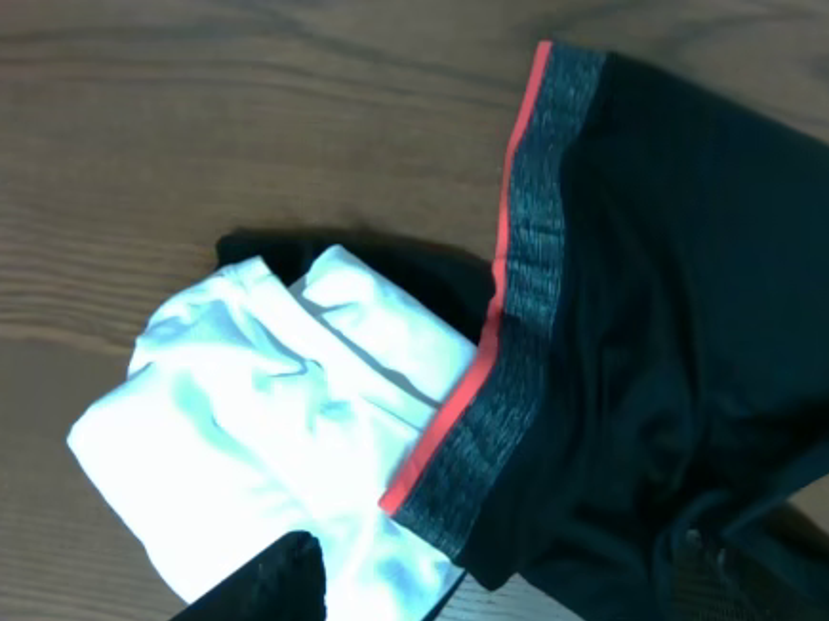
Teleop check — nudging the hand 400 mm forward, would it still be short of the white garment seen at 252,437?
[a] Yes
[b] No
[b]

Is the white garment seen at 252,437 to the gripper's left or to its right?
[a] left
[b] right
[a]

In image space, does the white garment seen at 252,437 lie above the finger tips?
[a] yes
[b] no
[a]

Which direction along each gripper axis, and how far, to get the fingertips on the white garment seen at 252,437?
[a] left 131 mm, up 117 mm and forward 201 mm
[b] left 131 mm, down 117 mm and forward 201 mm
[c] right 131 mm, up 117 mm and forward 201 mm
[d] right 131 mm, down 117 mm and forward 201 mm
[b]

